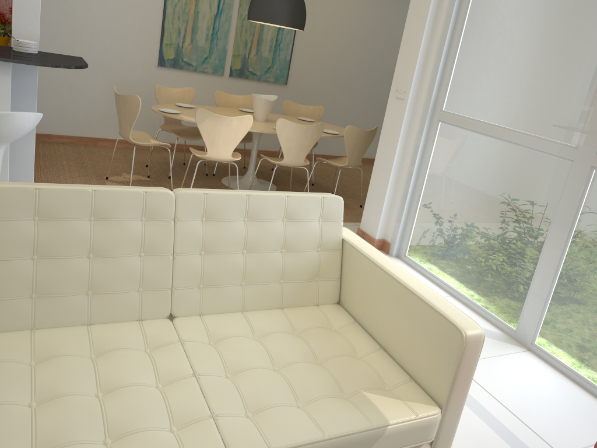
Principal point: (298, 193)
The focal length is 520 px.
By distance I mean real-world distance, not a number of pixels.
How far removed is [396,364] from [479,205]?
1.94 metres

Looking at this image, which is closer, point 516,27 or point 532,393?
point 532,393

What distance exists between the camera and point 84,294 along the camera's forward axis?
1875 mm

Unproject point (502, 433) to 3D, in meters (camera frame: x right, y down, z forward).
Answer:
(0.95, 1.12, 2.41)

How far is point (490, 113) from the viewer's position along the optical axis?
3570 millimetres

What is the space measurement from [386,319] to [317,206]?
0.57m

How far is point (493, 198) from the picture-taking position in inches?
139

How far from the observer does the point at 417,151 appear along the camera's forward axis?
411 cm

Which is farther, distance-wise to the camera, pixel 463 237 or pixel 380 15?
pixel 380 15

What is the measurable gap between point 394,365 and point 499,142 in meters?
2.06

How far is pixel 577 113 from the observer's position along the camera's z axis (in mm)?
3006

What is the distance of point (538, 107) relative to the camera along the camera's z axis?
10.6 ft

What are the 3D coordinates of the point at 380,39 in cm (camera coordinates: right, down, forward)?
(119, -221, 742)

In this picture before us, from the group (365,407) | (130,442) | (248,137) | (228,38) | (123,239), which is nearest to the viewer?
(130,442)

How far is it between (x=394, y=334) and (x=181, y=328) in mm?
831

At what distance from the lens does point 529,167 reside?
328cm

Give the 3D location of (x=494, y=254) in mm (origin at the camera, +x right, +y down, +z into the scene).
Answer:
(1328, 415, 3504)

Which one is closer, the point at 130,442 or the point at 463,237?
the point at 130,442

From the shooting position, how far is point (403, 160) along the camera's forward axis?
4267 mm

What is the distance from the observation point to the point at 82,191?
72.7 inches

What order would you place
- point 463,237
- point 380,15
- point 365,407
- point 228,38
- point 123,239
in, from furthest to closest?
point 380,15, point 228,38, point 463,237, point 123,239, point 365,407

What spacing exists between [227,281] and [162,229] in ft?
1.15

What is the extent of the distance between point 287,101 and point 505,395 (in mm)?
4399
